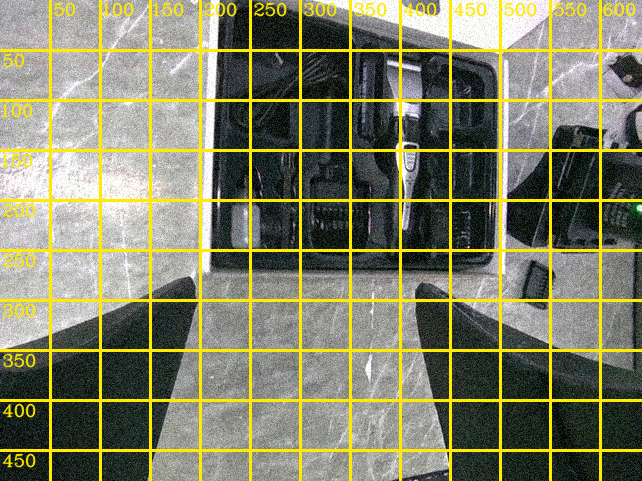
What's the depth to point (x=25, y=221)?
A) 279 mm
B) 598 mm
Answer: A
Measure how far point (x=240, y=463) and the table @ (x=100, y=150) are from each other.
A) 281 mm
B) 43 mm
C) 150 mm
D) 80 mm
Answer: A
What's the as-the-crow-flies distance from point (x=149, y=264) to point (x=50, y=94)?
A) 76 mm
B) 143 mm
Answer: B
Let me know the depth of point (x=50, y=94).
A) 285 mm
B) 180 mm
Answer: A
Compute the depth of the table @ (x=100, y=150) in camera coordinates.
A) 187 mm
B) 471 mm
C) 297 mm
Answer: C
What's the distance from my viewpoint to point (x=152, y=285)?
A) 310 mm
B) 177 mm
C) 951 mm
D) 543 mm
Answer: A
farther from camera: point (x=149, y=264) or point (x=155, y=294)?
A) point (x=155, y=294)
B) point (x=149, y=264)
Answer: B
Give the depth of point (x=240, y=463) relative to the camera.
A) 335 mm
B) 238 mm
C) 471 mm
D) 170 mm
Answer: A
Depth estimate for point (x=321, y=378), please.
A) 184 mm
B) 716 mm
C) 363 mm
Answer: C
